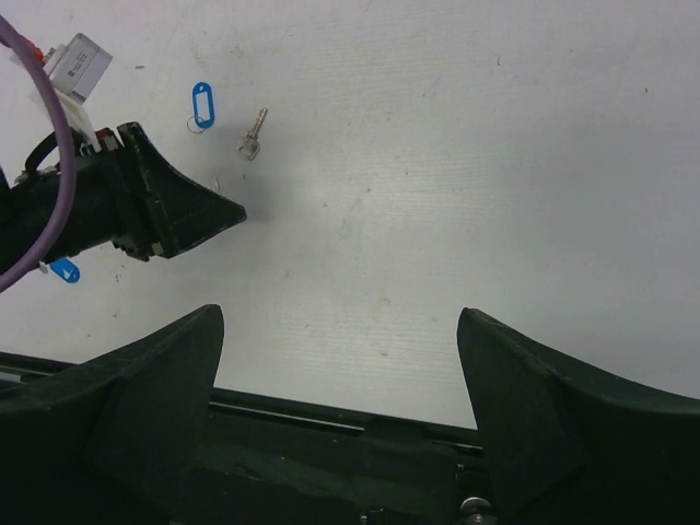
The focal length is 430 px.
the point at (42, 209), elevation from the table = 18 cm
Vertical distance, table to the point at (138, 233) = 14 cm
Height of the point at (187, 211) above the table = 10 cm
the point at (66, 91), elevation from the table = 17 cm
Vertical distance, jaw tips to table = 24 cm
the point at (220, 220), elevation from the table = 7 cm
